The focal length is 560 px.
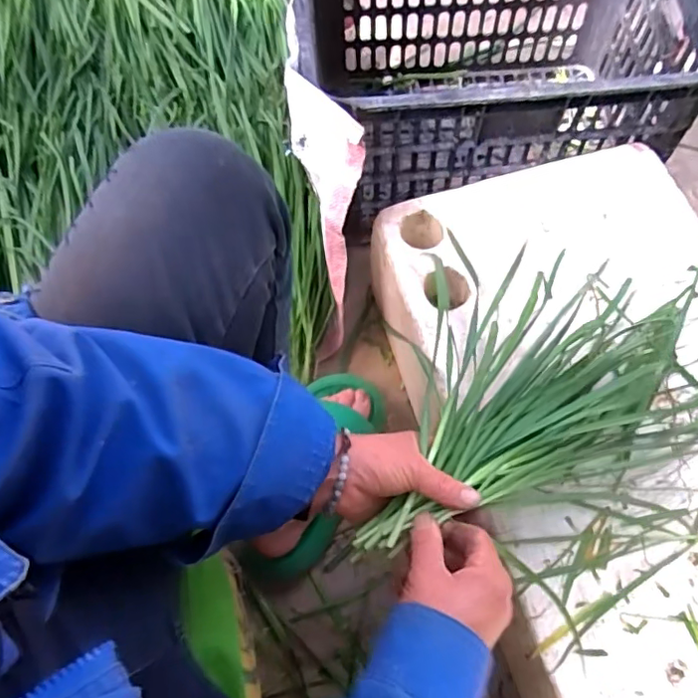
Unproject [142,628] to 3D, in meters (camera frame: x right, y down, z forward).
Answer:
(-0.135, 0.186, 0.371)

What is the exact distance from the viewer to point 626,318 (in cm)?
57.3

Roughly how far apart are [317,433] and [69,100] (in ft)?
2.116

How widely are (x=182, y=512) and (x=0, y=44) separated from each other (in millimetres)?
744

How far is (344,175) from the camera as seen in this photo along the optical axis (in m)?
0.599

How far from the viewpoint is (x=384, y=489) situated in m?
0.414

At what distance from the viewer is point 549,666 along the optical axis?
1.525 feet

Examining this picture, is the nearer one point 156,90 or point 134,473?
point 134,473

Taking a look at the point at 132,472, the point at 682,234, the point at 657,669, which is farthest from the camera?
the point at 682,234

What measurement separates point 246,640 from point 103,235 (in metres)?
0.379

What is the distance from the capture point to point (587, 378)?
0.477 meters

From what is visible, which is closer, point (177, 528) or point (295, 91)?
point (177, 528)

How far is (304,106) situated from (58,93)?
0.385 meters

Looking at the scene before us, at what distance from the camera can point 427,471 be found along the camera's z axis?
0.412 meters

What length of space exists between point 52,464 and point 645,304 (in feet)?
1.888

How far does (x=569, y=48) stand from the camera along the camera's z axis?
93.9 cm

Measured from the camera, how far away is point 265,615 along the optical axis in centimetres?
65.3

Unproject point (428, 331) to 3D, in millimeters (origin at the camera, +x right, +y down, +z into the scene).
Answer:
(85, -16, 590)

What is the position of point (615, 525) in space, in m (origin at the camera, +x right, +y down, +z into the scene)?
(0.253, 0.168, 0.504)

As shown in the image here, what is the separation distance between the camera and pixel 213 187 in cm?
38.5

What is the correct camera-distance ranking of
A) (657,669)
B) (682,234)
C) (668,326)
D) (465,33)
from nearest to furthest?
1. (657,669)
2. (668,326)
3. (682,234)
4. (465,33)

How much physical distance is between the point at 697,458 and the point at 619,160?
1.212 ft

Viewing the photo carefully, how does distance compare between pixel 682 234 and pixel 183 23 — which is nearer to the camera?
pixel 682 234
